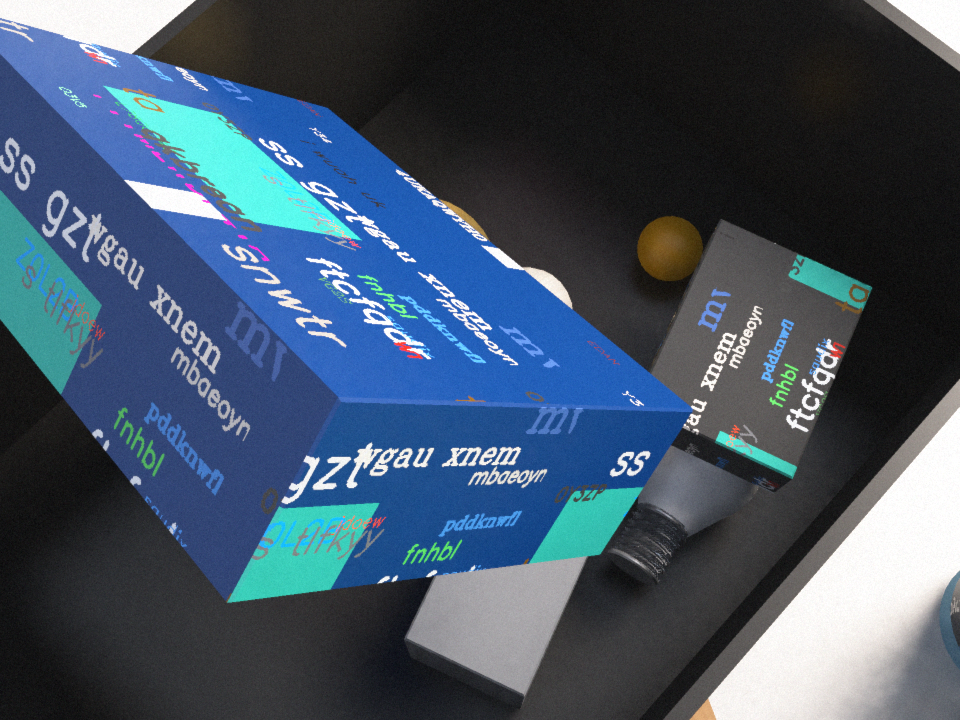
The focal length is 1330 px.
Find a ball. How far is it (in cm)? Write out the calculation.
Location: (669, 248)
Opposite edges: (655, 277), (684, 219)
Size in the image = sqrt((684 - 655)^2 + (277 - 219)^2) = 65 px
Physical size ≈ 3.0 cm
Depth = focal length * physical size / size in the image = 1330 * 3.0 / 65 = 61.4 cm
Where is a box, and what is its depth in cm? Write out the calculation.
Location: (756, 353)
Opposite edges: (704, 460), (797, 253)
Size in the image = sqrt((797 - 704)^2 + (460 - 253)^2) = 227 px
Physical size ≈ 9.3 cm
Depth = focal length * physical size / size in the image = 1330 * 9.3 / 227 = 54.5 cm
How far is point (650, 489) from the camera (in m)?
0.563
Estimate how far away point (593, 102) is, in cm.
66.8
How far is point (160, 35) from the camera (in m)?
0.487
